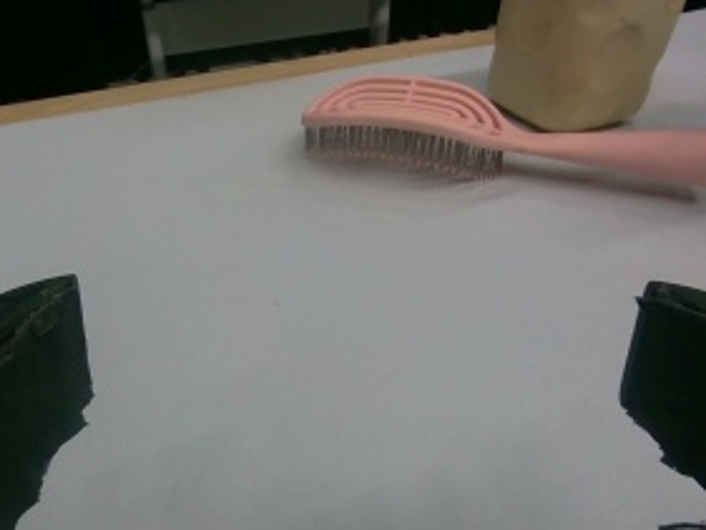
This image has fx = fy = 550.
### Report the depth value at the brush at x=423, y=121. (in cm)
30.8 cm

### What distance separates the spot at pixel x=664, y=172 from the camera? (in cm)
30.1 cm

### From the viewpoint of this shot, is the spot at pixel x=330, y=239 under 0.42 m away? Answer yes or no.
Yes

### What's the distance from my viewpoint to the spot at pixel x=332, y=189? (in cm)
30.6 cm

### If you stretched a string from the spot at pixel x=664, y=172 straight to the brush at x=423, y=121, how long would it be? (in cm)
12.8 cm

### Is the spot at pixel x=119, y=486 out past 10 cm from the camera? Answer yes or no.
Yes

